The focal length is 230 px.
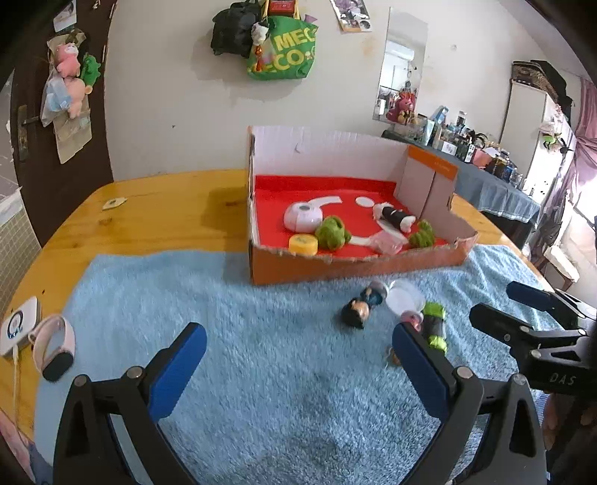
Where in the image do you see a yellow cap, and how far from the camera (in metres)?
(303,244), 0.234 metres

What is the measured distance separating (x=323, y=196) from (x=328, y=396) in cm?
30.7

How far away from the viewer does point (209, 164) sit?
50.51 inches

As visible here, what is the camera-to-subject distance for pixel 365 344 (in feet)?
0.568

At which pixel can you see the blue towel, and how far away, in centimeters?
(261, 354), 16.0 centimeters

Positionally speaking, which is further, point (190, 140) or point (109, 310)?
point (190, 140)

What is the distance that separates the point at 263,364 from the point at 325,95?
1417 mm

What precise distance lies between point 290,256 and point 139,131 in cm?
155.0

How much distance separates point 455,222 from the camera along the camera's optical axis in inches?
10.88

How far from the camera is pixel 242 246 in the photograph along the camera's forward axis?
0.856 feet

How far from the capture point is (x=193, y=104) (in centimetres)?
101.3

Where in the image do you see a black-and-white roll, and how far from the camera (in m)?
(396, 216), 0.308 m

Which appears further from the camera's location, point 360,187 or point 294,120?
point 294,120

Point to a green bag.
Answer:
(282, 49)

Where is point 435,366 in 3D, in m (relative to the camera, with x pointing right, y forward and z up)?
(0.052, 0.069, -0.041)

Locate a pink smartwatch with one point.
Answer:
[54, 347]

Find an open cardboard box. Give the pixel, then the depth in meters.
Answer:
(355,263), 0.200 meters

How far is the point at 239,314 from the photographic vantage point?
185 millimetres

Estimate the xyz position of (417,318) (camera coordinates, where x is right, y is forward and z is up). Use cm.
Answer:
(10.5, 17.8, -5.3)

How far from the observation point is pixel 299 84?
1036mm

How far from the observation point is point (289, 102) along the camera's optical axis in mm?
1106

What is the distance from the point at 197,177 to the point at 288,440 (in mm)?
472
